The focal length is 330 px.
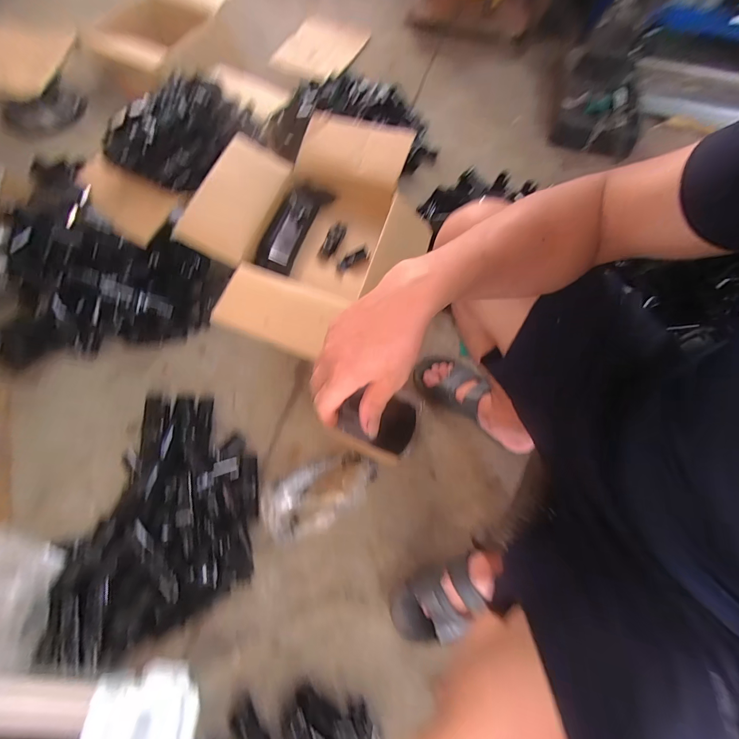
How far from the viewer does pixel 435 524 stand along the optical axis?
66.2 centimetres

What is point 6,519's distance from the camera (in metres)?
0.592

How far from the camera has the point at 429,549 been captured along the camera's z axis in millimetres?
643

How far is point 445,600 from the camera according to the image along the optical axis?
0.604 meters

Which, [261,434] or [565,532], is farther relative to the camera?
[261,434]

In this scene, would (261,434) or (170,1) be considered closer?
(261,434)

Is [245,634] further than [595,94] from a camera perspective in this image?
No

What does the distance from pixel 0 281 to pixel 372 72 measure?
4.445 ft

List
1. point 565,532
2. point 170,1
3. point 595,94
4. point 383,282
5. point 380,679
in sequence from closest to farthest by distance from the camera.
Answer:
1. point 383,282
2. point 565,532
3. point 380,679
4. point 595,94
5. point 170,1

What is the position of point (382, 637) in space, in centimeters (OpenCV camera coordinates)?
(2.4, 48.2, 60.2)

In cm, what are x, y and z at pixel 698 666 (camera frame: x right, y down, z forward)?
(31.5, 28.4, 32.2)

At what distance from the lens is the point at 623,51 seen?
112.1 cm

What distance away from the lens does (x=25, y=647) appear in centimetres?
52.3

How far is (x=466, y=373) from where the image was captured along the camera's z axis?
2.428 ft

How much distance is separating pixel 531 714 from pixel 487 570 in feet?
1.006

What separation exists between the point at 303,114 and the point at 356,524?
1082 mm

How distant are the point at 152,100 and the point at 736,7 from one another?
2.021m

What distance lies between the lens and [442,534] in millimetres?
654

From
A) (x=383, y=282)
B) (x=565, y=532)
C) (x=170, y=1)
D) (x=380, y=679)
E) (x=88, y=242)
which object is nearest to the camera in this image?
(x=383, y=282)

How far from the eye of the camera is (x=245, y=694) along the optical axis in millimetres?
564

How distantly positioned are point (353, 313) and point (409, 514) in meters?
0.505

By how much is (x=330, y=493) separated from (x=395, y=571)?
18.7 cm

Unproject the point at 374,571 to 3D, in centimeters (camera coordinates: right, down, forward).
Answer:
(1.0, 38.4, 63.4)
